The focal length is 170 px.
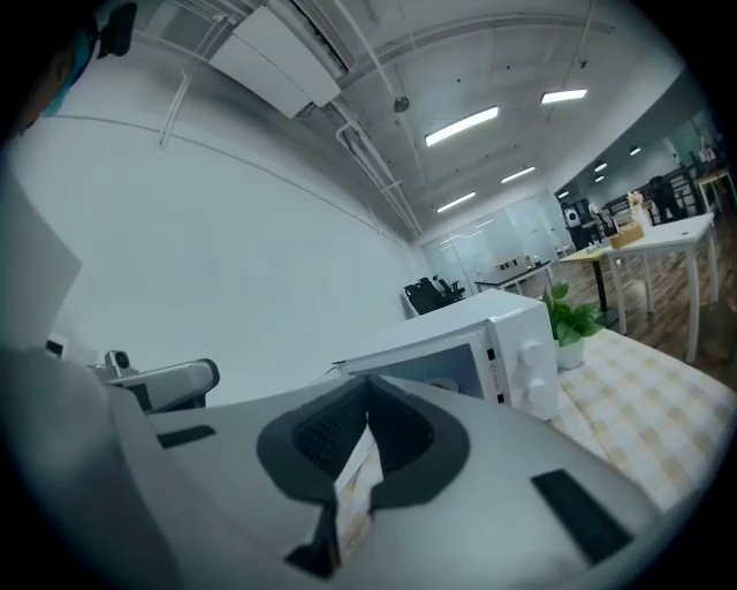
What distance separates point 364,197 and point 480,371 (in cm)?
307.8

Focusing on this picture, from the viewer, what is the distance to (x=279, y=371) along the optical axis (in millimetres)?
563

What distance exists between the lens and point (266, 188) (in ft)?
2.737

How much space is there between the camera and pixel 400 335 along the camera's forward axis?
40.4 cm

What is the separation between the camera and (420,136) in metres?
2.518

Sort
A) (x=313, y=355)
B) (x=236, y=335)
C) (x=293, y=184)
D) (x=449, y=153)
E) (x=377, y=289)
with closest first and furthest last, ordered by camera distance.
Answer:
(x=236, y=335), (x=313, y=355), (x=293, y=184), (x=377, y=289), (x=449, y=153)

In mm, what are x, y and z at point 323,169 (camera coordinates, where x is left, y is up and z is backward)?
(508, 1375, -1684)

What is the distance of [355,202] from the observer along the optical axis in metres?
2.181

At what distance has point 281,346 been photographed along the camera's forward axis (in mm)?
617

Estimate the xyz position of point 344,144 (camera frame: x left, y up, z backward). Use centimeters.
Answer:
(24.4, 154.5, -148.7)

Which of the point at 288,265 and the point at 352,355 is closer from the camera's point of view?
the point at 352,355

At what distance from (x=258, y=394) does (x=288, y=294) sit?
431mm

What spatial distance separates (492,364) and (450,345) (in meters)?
0.086

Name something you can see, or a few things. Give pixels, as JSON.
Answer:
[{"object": "microwave", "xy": [461, 347]}]

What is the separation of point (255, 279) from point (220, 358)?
327mm

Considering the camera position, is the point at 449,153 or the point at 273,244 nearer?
the point at 273,244

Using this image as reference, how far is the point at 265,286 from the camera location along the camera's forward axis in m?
0.653

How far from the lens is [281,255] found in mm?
789
